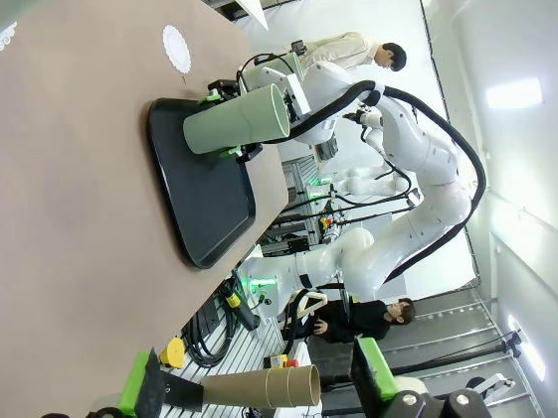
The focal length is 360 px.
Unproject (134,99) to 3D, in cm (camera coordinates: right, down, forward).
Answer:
(-19.0, -14.7, 44.0)

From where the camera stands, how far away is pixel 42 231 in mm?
257

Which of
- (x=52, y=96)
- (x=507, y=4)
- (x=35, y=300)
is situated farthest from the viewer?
(x=507, y=4)

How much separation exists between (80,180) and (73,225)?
0.163 ft

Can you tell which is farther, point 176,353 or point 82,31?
point 176,353

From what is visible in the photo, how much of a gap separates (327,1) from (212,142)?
102.90 inches

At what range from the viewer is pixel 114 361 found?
0.30m

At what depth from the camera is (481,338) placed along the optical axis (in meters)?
3.45

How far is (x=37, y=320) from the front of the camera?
230 millimetres

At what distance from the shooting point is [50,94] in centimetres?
28.8

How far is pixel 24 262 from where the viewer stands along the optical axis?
232 mm

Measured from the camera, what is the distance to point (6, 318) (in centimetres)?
20.2

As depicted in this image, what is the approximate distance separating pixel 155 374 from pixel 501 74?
3.71 meters

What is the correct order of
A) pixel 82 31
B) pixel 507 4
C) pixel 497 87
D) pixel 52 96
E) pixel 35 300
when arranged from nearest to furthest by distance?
1. pixel 35 300
2. pixel 52 96
3. pixel 82 31
4. pixel 507 4
5. pixel 497 87

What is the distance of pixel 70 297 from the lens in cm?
27.3

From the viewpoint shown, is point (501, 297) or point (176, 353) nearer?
point (176, 353)

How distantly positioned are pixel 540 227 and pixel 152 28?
135.97 inches

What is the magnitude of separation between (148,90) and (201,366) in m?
0.56

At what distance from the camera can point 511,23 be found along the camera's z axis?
7.862ft

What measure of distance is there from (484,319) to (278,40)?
146.95 inches

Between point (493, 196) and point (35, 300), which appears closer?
point (35, 300)

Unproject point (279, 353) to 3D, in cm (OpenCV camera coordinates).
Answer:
(0.3, 48.8, 115.1)

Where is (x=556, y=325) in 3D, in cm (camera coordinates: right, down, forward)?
(261.3, 103.5, 253.8)
